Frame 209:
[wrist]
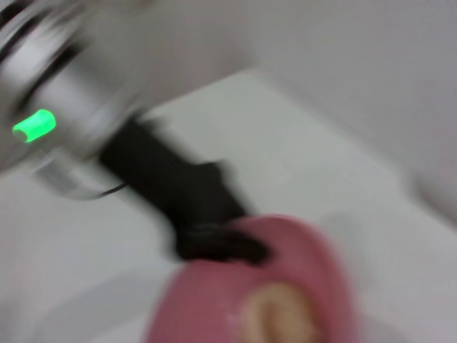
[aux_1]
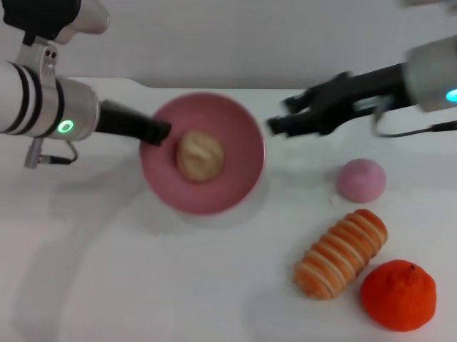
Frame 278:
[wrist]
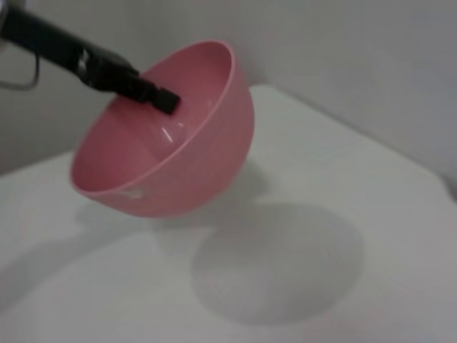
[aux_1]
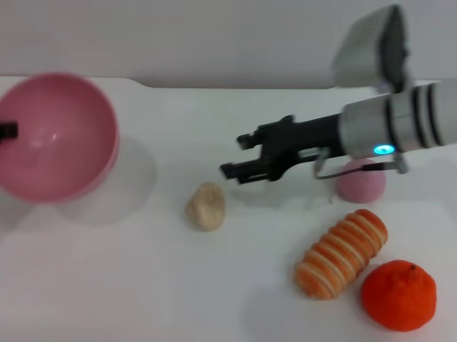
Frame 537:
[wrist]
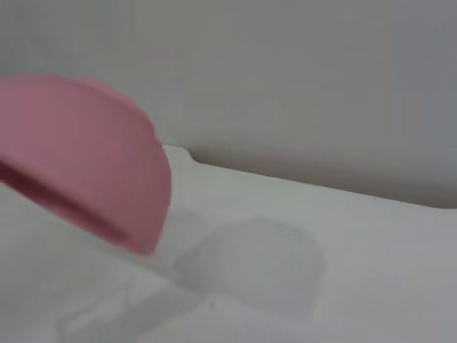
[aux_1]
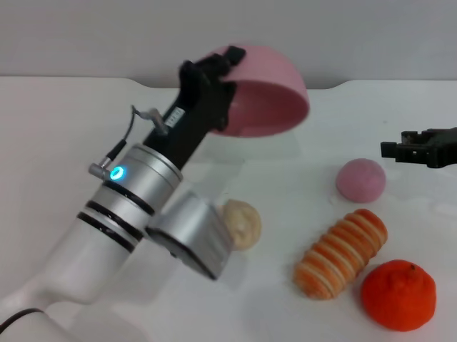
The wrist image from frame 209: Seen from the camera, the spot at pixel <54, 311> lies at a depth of 512 millimeters.
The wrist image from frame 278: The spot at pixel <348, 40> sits 519 millimeters from the camera.
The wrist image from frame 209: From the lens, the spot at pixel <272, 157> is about 618 millimeters away.
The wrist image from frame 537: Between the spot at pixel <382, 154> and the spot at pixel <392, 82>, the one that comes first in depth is the spot at pixel <392, 82>.
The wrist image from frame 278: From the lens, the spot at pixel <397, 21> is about 439 millimeters away.
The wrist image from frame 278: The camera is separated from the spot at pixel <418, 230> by 423 millimeters.
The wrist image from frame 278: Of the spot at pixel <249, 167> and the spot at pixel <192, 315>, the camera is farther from the spot at pixel <249, 167>.
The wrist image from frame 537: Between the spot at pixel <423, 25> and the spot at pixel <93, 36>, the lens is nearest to the spot at pixel <423, 25>.
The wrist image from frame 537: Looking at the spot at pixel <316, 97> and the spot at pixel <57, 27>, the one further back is the spot at pixel <57, 27>.
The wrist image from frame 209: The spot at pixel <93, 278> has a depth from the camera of 535 millimeters.
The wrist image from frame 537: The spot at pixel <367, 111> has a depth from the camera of 424 millimeters.
